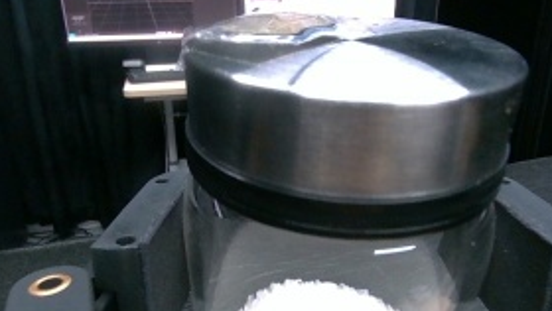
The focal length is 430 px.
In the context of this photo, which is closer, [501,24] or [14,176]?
[501,24]

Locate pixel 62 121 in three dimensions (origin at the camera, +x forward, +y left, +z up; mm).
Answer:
(2132, 1053, 168)

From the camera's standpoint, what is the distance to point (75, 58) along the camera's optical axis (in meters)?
2.084

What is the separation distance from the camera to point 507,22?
115.1 centimetres

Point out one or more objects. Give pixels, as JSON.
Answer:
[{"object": "brushed metal lid", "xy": [353, 101]}]

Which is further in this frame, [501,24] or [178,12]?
[178,12]

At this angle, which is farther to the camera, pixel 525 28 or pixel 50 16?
pixel 50 16

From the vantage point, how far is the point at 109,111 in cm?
219.5

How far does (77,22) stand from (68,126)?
1.874 ft

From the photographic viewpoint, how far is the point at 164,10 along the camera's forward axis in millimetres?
1938

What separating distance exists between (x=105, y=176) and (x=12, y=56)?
2.304ft

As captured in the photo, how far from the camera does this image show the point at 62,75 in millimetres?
2088

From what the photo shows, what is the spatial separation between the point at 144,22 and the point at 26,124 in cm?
77.4

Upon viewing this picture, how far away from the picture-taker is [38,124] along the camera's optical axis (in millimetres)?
2090

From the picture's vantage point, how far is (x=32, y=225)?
7.226 feet

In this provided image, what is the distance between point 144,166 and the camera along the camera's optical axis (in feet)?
7.624

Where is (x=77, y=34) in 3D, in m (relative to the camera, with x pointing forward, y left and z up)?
(1.824, 0.829, 0.506)

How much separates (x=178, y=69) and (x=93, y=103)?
56.7 cm
